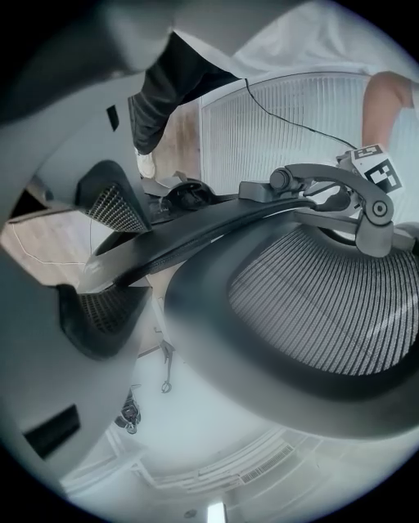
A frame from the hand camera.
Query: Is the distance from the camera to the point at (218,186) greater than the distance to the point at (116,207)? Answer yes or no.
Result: Yes.
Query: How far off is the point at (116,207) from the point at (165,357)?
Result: 231.9 cm.
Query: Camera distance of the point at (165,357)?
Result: 163.1 cm.
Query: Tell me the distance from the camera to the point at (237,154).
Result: 76.3 cm.
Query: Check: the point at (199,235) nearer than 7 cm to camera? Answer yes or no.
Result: No.
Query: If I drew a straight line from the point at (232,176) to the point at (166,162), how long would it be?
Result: 53.4 cm.
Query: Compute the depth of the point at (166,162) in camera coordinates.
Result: 78.7 cm.
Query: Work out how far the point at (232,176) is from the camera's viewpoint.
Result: 87.5 cm.
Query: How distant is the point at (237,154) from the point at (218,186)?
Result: 30.7 cm.
